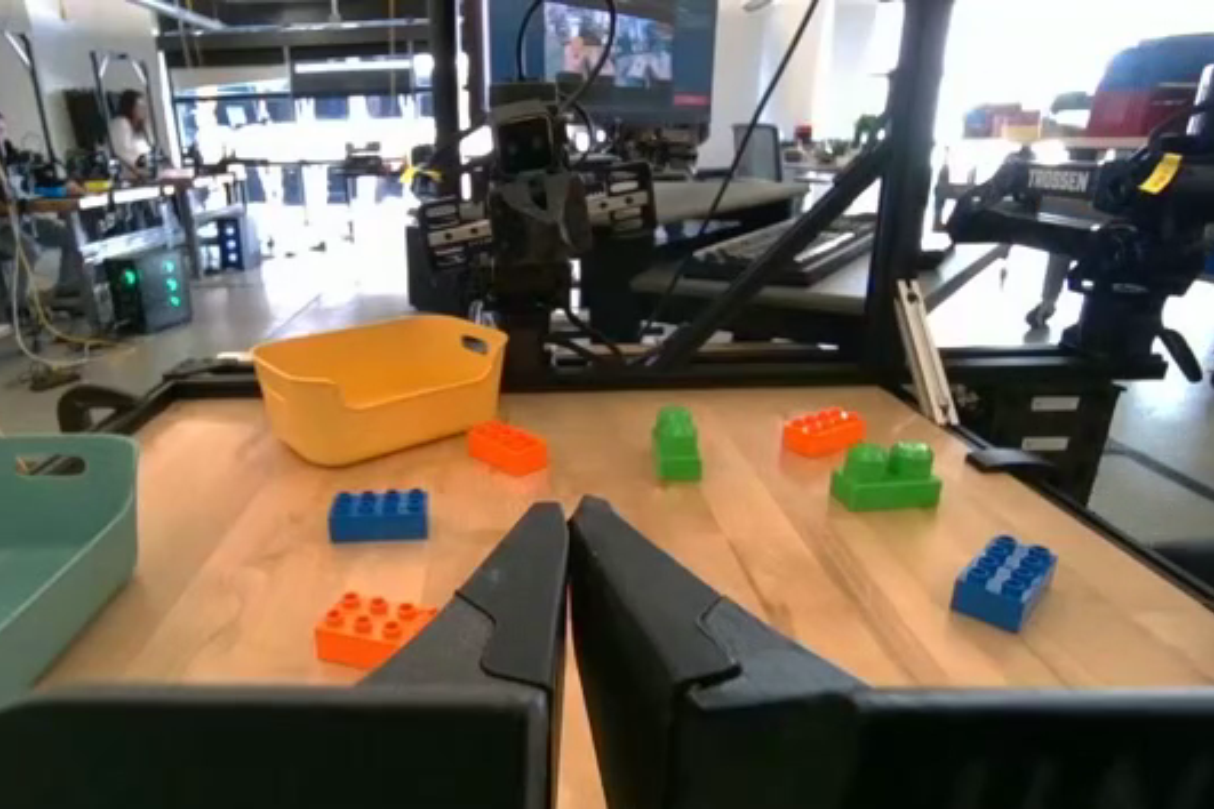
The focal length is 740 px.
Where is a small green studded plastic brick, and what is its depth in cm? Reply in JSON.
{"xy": [885, 481], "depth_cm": 50.0}
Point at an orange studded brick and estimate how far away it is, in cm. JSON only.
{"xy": [819, 435], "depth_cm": 58.6}
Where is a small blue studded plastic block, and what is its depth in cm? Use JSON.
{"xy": [1002, 583], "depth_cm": 37.7}
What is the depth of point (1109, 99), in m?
3.32
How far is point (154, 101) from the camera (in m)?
4.80
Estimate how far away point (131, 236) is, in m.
4.77
